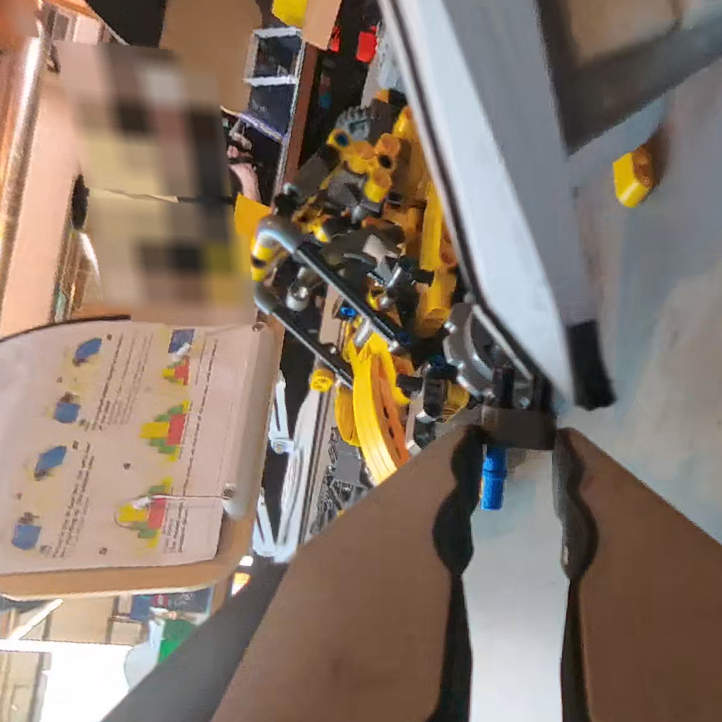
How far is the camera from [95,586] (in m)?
0.615

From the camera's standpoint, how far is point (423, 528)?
0.323ft

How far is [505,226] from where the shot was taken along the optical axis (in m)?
0.111

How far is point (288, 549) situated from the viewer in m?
0.746

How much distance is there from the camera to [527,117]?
0.104 m

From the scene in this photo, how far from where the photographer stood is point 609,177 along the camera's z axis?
22.0 cm

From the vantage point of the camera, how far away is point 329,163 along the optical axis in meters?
0.258

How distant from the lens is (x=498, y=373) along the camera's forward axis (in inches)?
6.05

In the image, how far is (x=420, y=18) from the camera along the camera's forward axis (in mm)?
105
